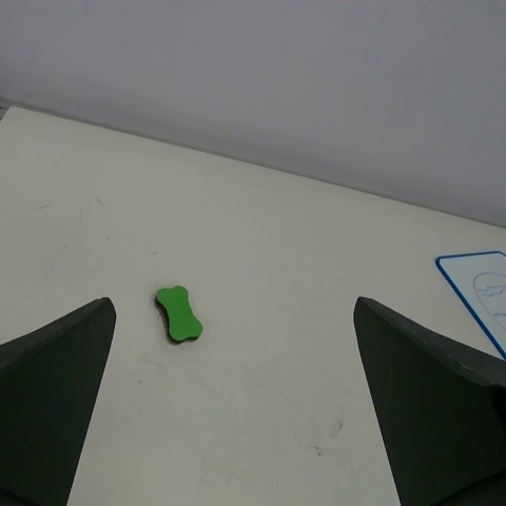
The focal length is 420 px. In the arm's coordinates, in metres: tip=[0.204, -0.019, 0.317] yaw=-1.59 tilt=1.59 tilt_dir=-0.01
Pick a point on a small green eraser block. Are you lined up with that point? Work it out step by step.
Small green eraser block: at (185, 327)
Spot straight below the gripper: (138, 491)
Gap right in the image ≈ 0.026 m
Gap up in the image ≈ 0.172 m
Image right, in the arm's axes = (cos(yaw), sin(yaw)) = (cos(-1.59), sin(-1.59)) = (-0.019, -1.000)
Image up, in the arm's axes = (-sin(yaw), cos(yaw)) = (1.000, -0.019)
Move = gap right · image right + gap up · image up = 0.026 · (-0.019, -1.000) + 0.172 · (1.000, -0.019) = (0.172, -0.029) m
New position = tip + move = (0.204, -0.019) + (0.172, -0.029) = (0.376, -0.048) m
Distance to move = √(0.172² + (-0.029)²) = 0.174 m
Lined up (within 0.02 m)? 0.174 ≥ 0.02, so no
